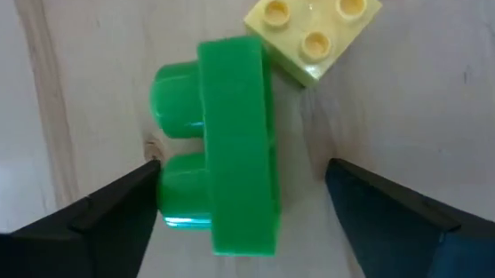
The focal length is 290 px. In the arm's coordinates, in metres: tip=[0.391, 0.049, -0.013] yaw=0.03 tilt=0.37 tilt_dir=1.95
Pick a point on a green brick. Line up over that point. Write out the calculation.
Green brick: at (224, 181)
Going straight down, the gripper lands at: (248, 170)
Offset right in the picture ~ -0.005 m
Offset up in the picture ~ 0.003 m
Picture right, in the arm's axes = (cos(yaw), sin(yaw)) = (cos(0.03), sin(0.03)) = (1.000, 0.030)
Picture up, in the arm's axes = (-sin(yaw), cos(yaw)) = (-0.030, 1.000)
Move = offset right * picture right + offset up * picture up = -0.005 * (1.000, 0.030) + 0.003 * (-0.030, 1.000) = (-0.005, 0.003) m
Target = tip + move = (0.391, 0.049) + (-0.005, 0.003) = (0.386, 0.052) m
Length of the move = sqrt((-0.005)**2 + 0.003**2) = 0.006 m
Lined up to begin with (within 0.02 m)? 0.006 < 0.02, so yes
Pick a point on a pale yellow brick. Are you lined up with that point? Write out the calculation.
Pale yellow brick: at (313, 13)
Going straight down, the gripper lands at: (248, 170)
Offset right in the picture ~ 0.020 m
Offset up in the picture ~ 0.051 m
Picture right, in the arm's axes = (cos(yaw), sin(yaw)) = (cos(0.03), sin(0.03)) = (1.000, 0.030)
Picture up, in the arm's axes = (-sin(yaw), cos(yaw)) = (-0.030, 1.000)
Move = offset right * picture right + offset up * picture up = 0.020 * (1.000, 0.030) + 0.051 * (-0.030, 1.000) = (0.018, 0.052) m
Target = tip + move = (0.391, 0.049) + (0.018, 0.052) = (0.409, 0.101) m
Length of the move = sqrt(0.018**2 + 0.052**2) = 0.055 m
Lined up (within 0.02 m)? 0.055 >= 0.02, so no
